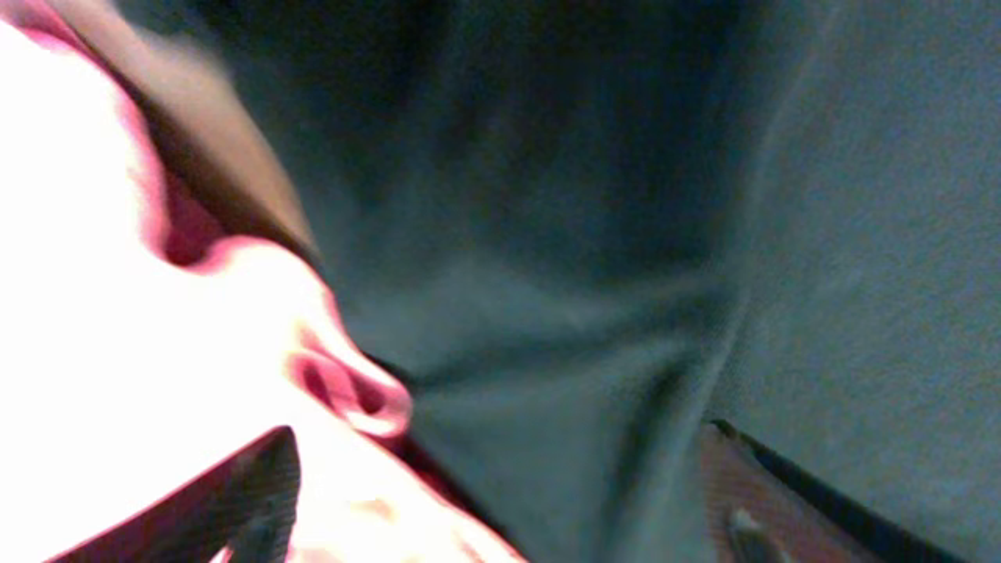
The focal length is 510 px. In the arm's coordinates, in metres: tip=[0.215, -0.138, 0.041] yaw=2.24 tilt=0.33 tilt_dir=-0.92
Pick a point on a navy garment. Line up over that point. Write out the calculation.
Navy garment: at (651, 197)
Spot straight below the gripper: (560, 329)
Gap right in the image ≈ 0.020 m
Gap up in the image ≈ 0.039 m
Image right, in the arm's axes = (cos(yaw), sin(yaw)) = (cos(2.24), sin(2.24)) = (-0.620, 0.784)
Image up, in the arm's axes = (-sin(yaw), cos(yaw)) = (-0.784, -0.620)
Move = gap right * image right + gap up * image up = 0.020 * (-0.620, 0.784) + 0.039 * (-0.784, -0.620) = (-0.043, -0.009) m
Target = tip + move = (0.215, -0.138) + (-0.043, -0.009) = (0.172, -0.147) m
Distance to move = sqrt((-0.043)^2 + (-0.009)^2) = 0.044 m
Lined up before moving (within 0.02 m)? 0.044 >= 0.02, so no
